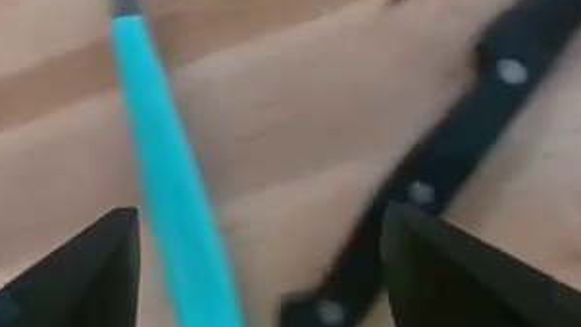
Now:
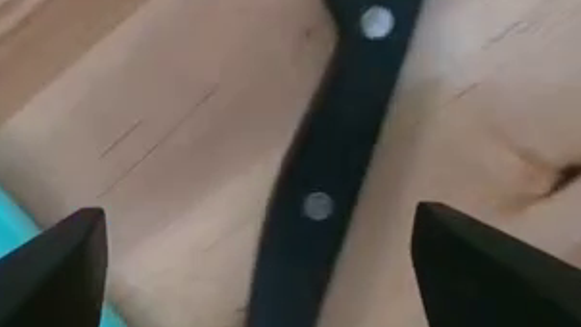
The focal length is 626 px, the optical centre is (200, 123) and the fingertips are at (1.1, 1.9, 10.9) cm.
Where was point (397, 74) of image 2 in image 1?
[505, 125]
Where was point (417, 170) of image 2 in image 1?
[502, 206]
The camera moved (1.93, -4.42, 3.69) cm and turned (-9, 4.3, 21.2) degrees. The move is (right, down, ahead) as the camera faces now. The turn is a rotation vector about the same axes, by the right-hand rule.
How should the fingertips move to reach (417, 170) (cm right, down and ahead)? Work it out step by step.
Match in image 1: (502, 206)
Lens distortion: small
Without the rotation = (502, 206) rotated by (9, -4.3, -21.2) degrees = (440, 5)
Disparity in y = 5 − 170 = -165 px
Pixels from centre = 5 − 123 = -118 px
Depth = (focal length × move down − pixels from centre × move ahead) / disparity = (626 × (-4.42) − (-118) × 3.69) / (-165) = (-2766.92 − (-435.42)) / (-165) = -2331.5 / (-165) = 14.1 cm
Right of the camera = (x − centre x) × depth / focal length = (417 − 200) × 14.1 / 626 = 4.9 cm
Down from the camera = (y − centre y) × depth / focal length = (170 − 123) × 14.1 / 626 = 1.1 cm
Offset = (right, down, depth) − fingertips = (4.9, 1.1, 14.1) − (1.1, 1.9, 10.9) = (3.8, -0.8, 3.2) cm
If I closed now, would that point be between the fingertips? no
